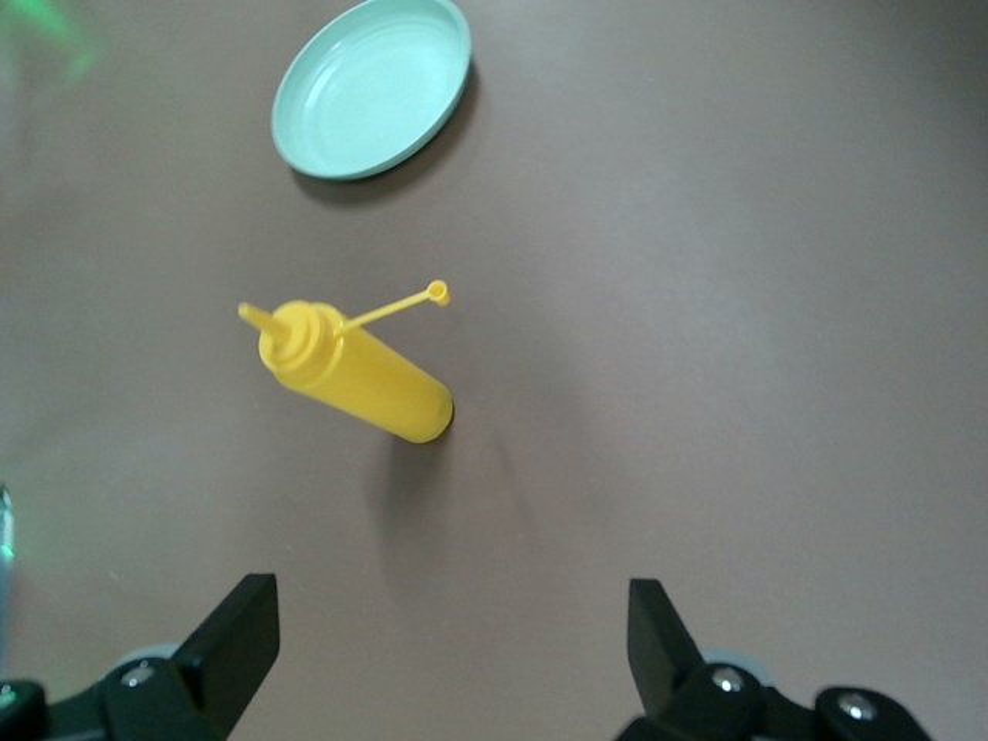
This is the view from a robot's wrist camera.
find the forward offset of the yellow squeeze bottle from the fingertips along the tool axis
135 millimeters
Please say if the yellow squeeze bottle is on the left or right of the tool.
left
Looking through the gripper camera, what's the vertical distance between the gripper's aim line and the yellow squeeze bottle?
55 millimeters up
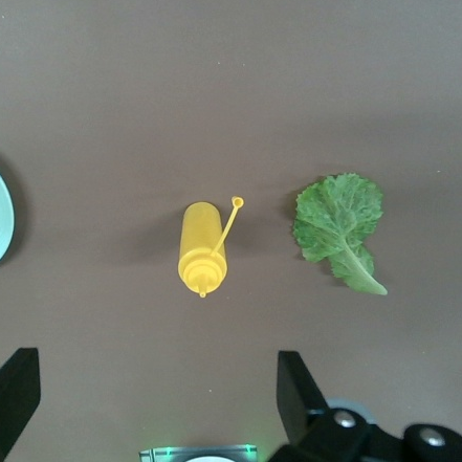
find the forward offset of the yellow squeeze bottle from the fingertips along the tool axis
216 millimeters
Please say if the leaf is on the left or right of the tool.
right
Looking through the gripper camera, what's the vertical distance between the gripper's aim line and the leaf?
24 millimeters up
